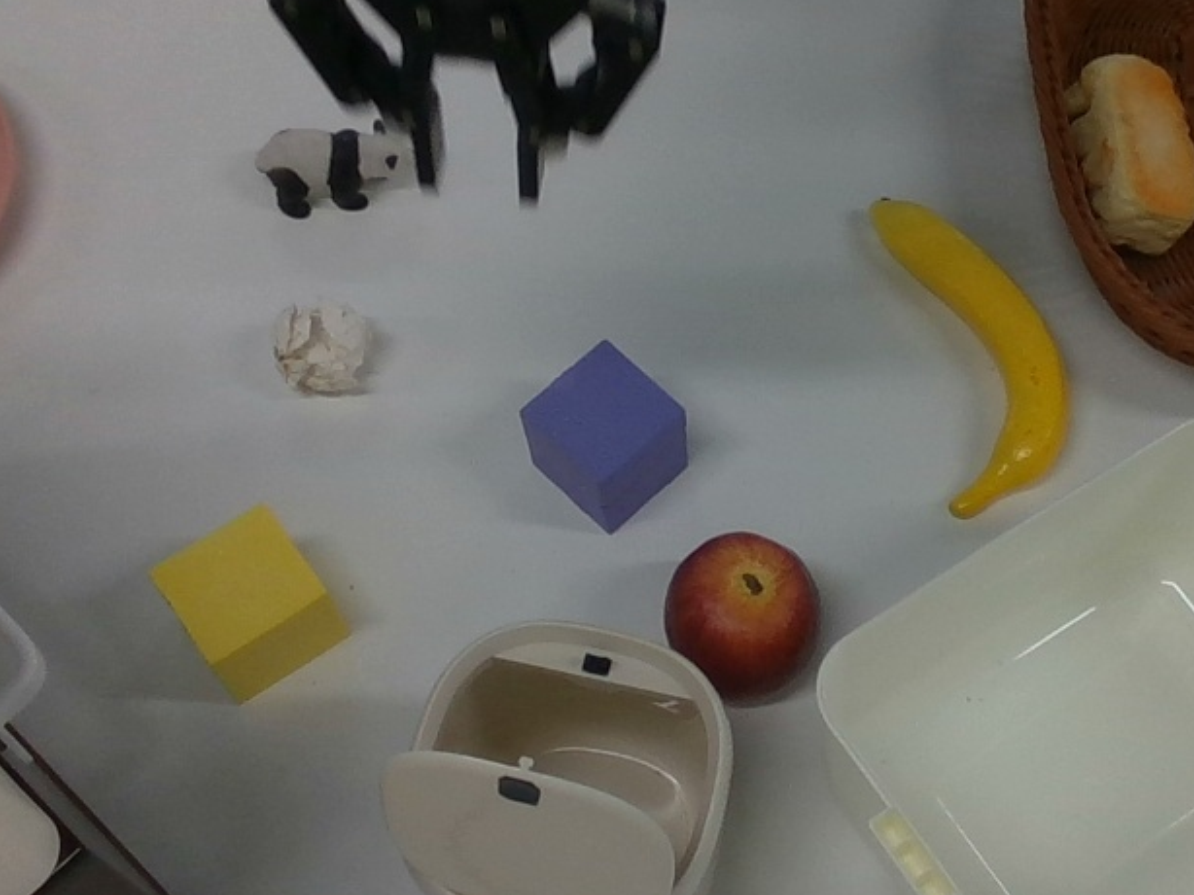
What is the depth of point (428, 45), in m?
0.603
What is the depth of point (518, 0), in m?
0.589
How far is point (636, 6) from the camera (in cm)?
60.3
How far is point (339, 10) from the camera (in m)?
0.618
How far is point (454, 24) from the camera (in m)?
0.600
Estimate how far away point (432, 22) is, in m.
0.590
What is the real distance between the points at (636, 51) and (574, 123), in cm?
4.7
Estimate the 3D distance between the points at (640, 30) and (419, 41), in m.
0.077
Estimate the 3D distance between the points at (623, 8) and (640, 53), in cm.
1.6
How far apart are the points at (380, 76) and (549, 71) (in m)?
0.062
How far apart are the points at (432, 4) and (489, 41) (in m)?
0.022
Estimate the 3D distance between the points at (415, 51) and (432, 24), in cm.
1.9
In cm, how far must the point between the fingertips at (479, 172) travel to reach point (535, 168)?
2.9
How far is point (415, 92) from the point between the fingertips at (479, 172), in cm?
5.9
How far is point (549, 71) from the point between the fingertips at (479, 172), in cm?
6.1
